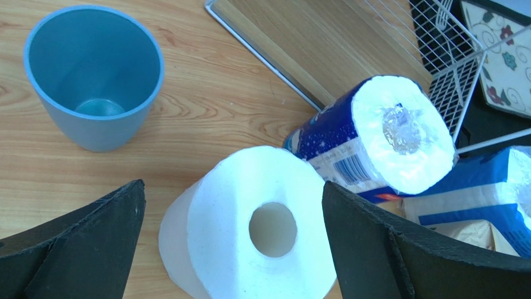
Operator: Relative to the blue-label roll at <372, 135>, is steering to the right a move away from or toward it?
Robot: toward
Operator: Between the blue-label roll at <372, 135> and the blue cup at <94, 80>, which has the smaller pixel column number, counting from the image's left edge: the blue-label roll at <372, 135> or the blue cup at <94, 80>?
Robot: the blue cup
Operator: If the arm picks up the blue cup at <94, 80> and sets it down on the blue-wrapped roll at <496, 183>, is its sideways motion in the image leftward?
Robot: no
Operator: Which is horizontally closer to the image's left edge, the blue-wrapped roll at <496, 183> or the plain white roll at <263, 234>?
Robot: the plain white roll
